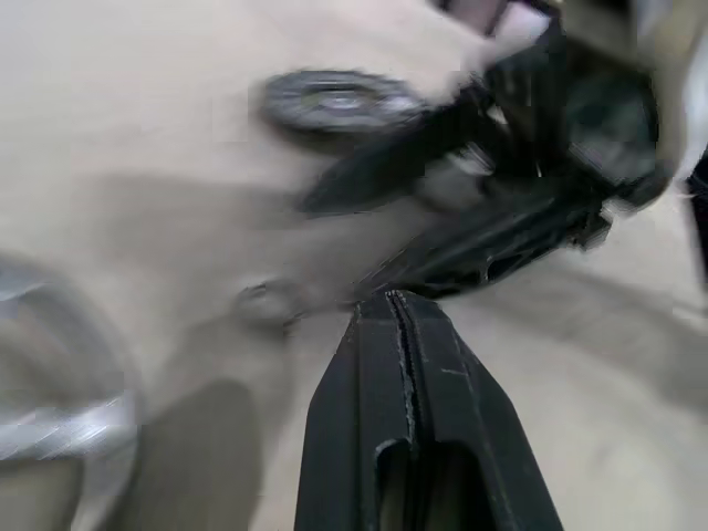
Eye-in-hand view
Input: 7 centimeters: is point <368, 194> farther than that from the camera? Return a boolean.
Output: True
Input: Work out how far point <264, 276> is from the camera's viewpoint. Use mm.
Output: Depth: 156 millimeters.
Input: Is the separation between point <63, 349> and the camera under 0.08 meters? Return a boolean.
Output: False
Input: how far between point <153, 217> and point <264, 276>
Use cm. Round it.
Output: Around 5 centimeters.
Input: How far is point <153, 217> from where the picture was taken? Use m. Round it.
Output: I'd say 0.16 meters.
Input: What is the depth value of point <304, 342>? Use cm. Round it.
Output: Point <304, 342> sits about 14 centimeters away.
